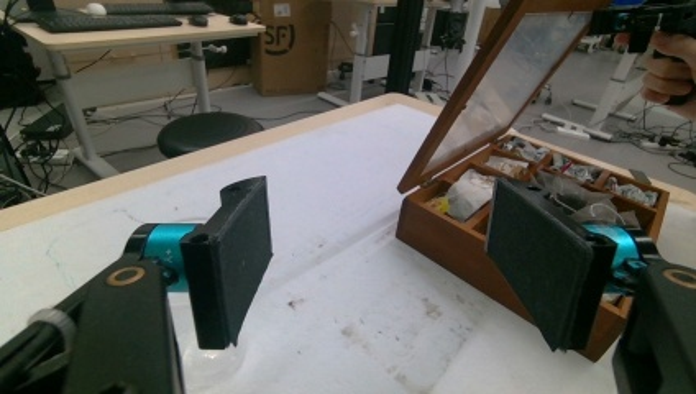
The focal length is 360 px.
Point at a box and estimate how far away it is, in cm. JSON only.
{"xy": [288, 50], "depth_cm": 248.7}
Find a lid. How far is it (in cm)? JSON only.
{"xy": [535, 36], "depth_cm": 31.2}
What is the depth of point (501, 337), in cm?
28.2
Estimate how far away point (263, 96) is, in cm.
257.9
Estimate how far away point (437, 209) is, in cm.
35.4
